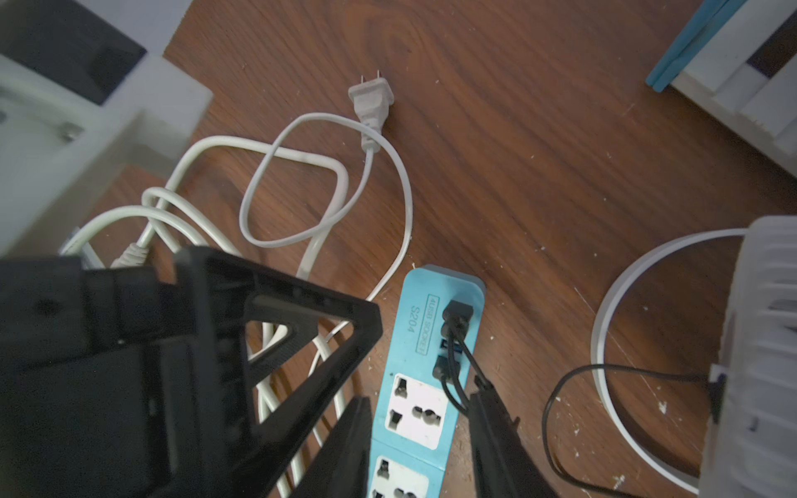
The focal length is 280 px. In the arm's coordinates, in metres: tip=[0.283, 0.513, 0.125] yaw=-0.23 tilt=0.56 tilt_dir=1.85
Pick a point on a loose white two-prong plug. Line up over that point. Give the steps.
Loose white two-prong plug: pixel (370, 98)
Going straight down, the gripper lands at: (446, 351)
Offset right in the image ≈ -0.054 m
Offset up in the image ≈ 0.148 m
Image right, in the arm's axes = (cos(yaw), sin(yaw)) = (cos(-0.23), sin(-0.23)) = (0.974, -0.228)
Image up, in the arm's axes = (-sin(yaw), cos(yaw)) = (0.228, 0.974)
Move = offset right * image right + offset up * image up = -0.054 * (0.974, -0.228) + 0.148 * (0.228, 0.974) = (-0.019, 0.156) m
Target = tip + move = (0.283, 0.513) + (-0.019, 0.156) = (0.264, 0.669) m
Length of the move = sqrt((-0.019)^2 + 0.156^2) = 0.157 m
Lined up before moving (within 0.02 m)? 0.157 >= 0.02, so no
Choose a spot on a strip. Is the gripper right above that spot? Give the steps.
Strip: pixel (416, 409)
Going straight down, the gripper lands at: (446, 351)
Offset right in the image ≈ -0.020 m
Offset up in the image ≈ -0.038 m
Image right, in the arm's axes = (cos(yaw), sin(yaw)) = (cos(-0.23), sin(-0.23)) = (0.974, -0.228)
Image up, in the arm's axes = (-sin(yaw), cos(yaw)) = (0.228, 0.974)
Move = offset right * image right + offset up * image up = -0.020 * (0.974, -0.228) + (-0.038) * (0.228, 0.974) = (-0.028, -0.032) m
Target = tip + move = (0.283, 0.513) + (-0.028, -0.032) = (0.255, 0.481) m
Length of the move = sqrt((-0.028)^2 + (-0.032)^2) = 0.043 m
Lined up (within 0.02 m)? 0.043 >= 0.02, so no
